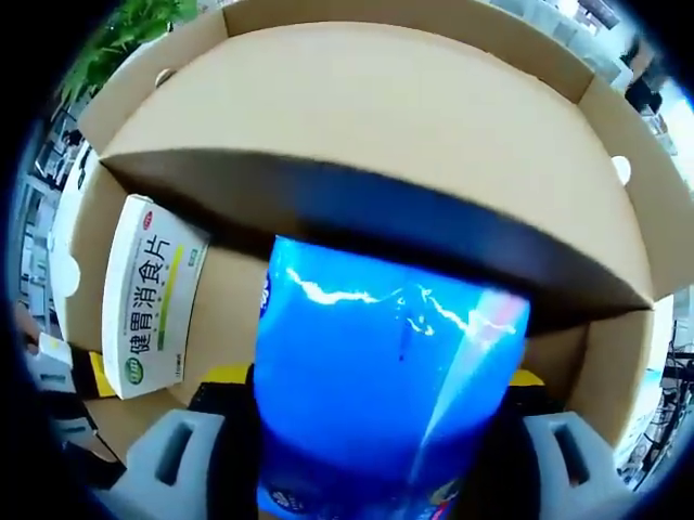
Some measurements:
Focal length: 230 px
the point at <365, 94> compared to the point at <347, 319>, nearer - The point at <365, 94>
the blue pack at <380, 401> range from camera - 62 millimeters
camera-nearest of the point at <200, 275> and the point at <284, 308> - The point at <284, 308>
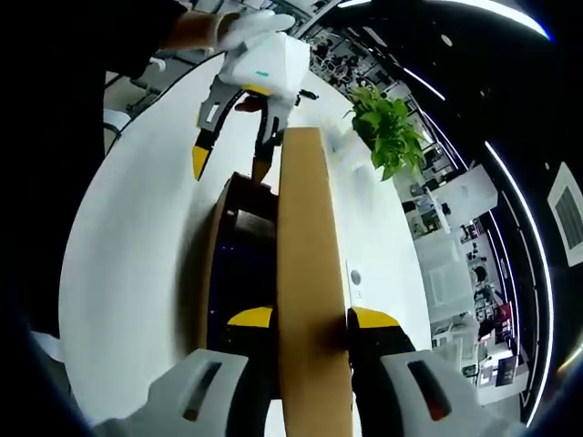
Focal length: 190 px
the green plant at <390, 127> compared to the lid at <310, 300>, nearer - The lid
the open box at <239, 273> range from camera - 226 millimeters
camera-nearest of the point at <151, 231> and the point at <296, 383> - The point at <296, 383>
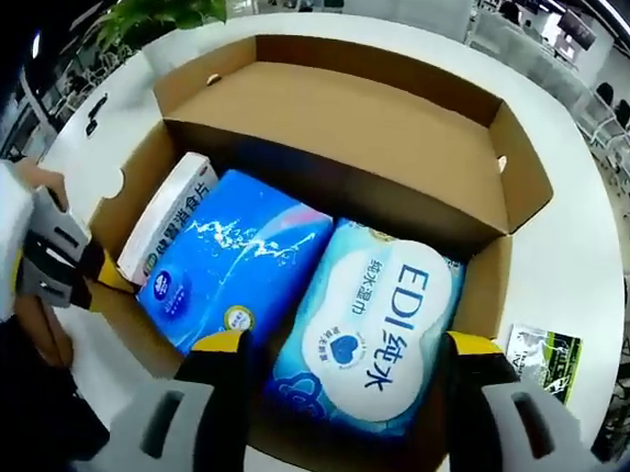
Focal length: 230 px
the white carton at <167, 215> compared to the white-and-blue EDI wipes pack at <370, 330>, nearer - The white-and-blue EDI wipes pack
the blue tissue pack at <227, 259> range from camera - 139 millimeters
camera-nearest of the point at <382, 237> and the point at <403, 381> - The point at <403, 381>
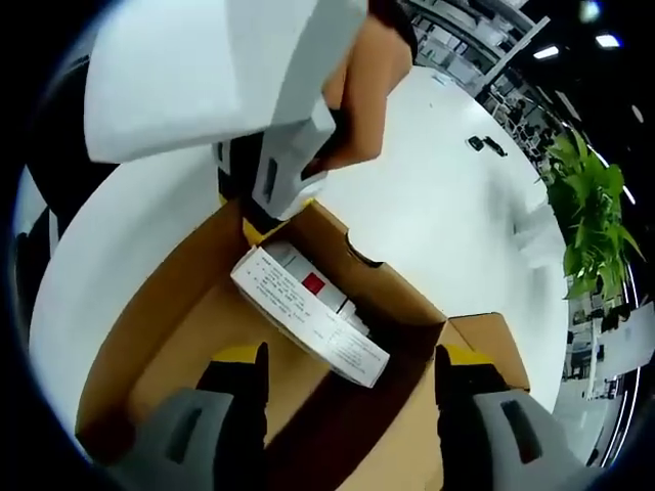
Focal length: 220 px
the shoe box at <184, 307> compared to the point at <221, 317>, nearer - The shoe box at <184, 307>
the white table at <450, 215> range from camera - 315 millimeters
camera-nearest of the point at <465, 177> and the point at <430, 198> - The point at <430, 198>
